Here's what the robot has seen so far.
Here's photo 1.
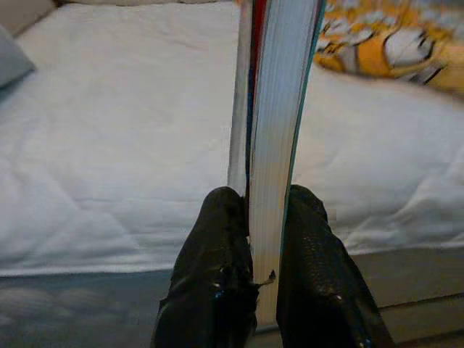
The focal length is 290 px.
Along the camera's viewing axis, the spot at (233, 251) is 6.3 centimeters out.
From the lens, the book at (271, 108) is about 6.2 centimeters away.
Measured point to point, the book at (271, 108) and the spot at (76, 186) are 37.1 centimeters apart.
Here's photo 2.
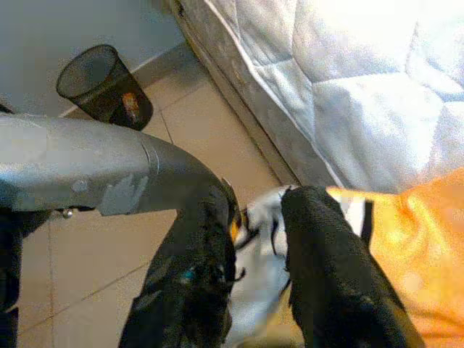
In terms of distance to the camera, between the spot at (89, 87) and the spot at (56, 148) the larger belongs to the spot at (89, 87).
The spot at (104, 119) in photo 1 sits 48.1 centimeters from the camera.
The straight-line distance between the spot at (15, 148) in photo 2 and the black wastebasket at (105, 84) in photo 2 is 78.3 centimeters.
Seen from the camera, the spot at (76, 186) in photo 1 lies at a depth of 37.1 centimeters.
